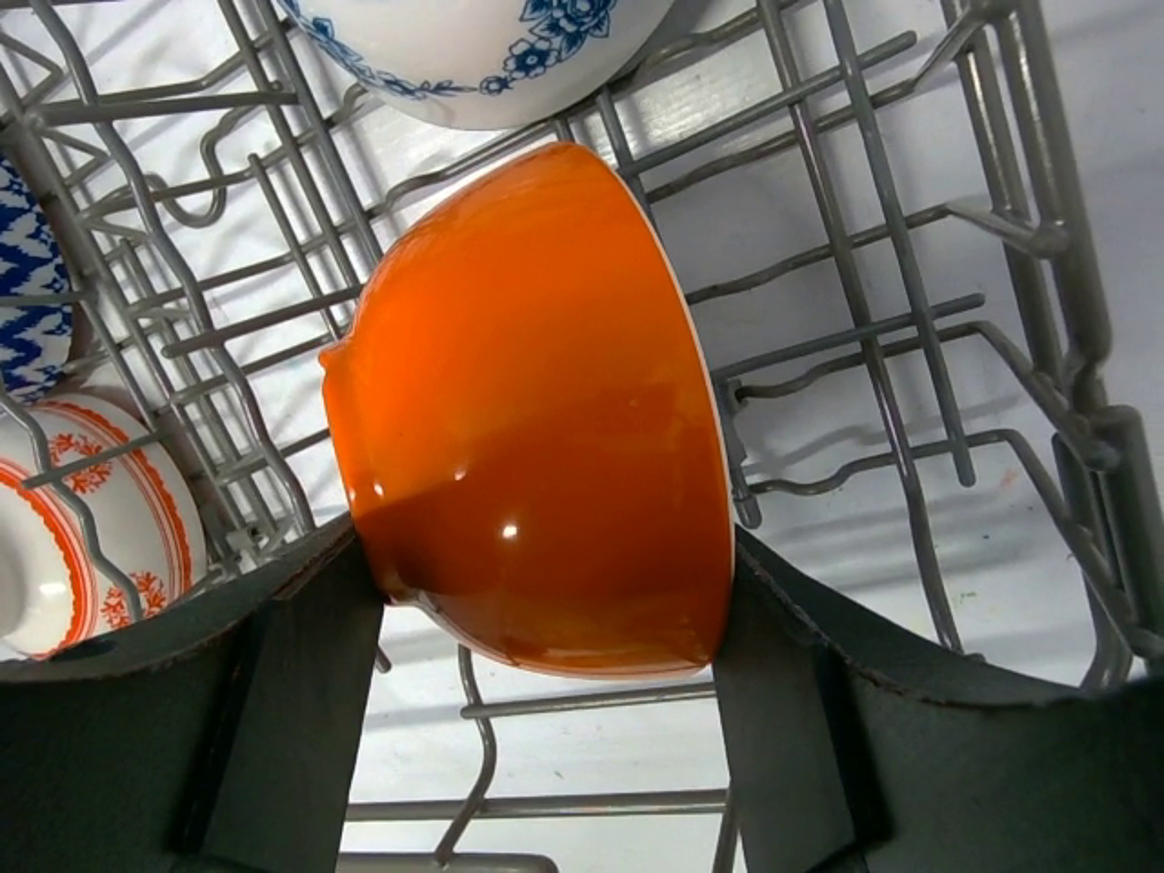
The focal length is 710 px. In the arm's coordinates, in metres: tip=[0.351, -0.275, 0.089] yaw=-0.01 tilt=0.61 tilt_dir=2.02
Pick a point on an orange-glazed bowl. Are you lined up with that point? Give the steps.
Orange-glazed bowl: pixel (519, 401)
Spot straight below the gripper: (551, 525)
Offset right in the image ~ 0.006 m (measured in the arm's xy plane; from this camera angle, the point appears left of the landing spot)
Offset up in the image ~ 0.036 m
Image right, in the arm's axes = (cos(yaw), sin(yaw)) = (cos(-0.01), sin(-0.01)) = (1.000, -0.010)
Image up, in the arm's axes = (-sin(yaw), cos(yaw)) = (0.010, 1.000)
Move = offset right * image right + offset up * image up = 0.006 * (1.000, -0.010) + 0.036 * (0.010, 1.000) = (0.006, 0.036) m
Goal = tip + move = (0.351, -0.275) + (0.006, 0.036) = (0.357, -0.239) m
Length of the move = sqrt(0.006**2 + 0.036**2) = 0.036 m
Lined up (within 0.02 m)? 0.036 >= 0.02, so no
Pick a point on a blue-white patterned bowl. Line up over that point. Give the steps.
Blue-white patterned bowl: pixel (479, 64)
Spot straight below the gripper: (551, 525)
Offset right in the image ~ -0.028 m
Offset up in the image ~ 0.092 m
Image right, in the arm's axes = (cos(yaw), sin(yaw)) = (cos(-0.01), sin(-0.01)) = (1.000, -0.010)
Image up, in the arm's axes = (-sin(yaw), cos(yaw)) = (0.010, 1.000)
Move = offset right * image right + offset up * image up = -0.028 * (1.000, -0.010) + 0.092 * (0.010, 1.000) = (-0.027, 0.092) m
Goal = tip + move = (0.351, -0.275) + (-0.027, 0.092) = (0.324, -0.183) m
Length of the move = sqrt((-0.027)**2 + 0.092**2) = 0.096 m
Lined up before moving (within 0.02 m)? 0.096 >= 0.02, so no
